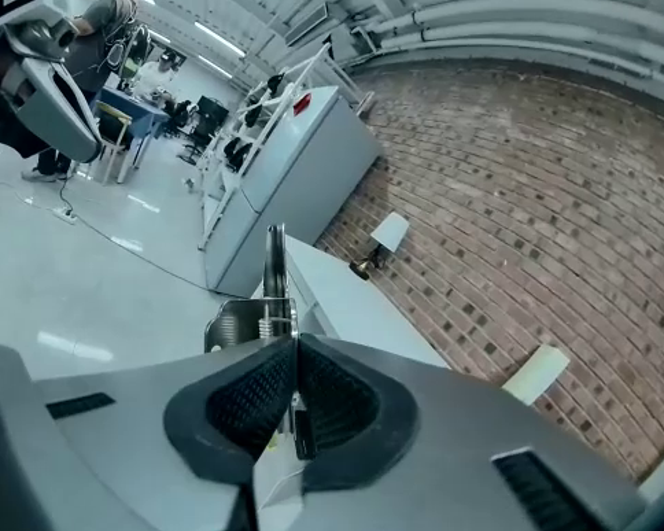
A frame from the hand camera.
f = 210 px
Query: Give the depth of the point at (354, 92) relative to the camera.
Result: 147.9 centimetres
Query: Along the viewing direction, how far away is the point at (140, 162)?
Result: 177.8 centimetres
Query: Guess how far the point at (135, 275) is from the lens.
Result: 93.1 centimetres
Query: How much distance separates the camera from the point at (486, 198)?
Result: 89.9 centimetres
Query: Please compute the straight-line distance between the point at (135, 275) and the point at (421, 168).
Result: 189.4 centimetres
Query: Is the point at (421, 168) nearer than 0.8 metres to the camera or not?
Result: nope
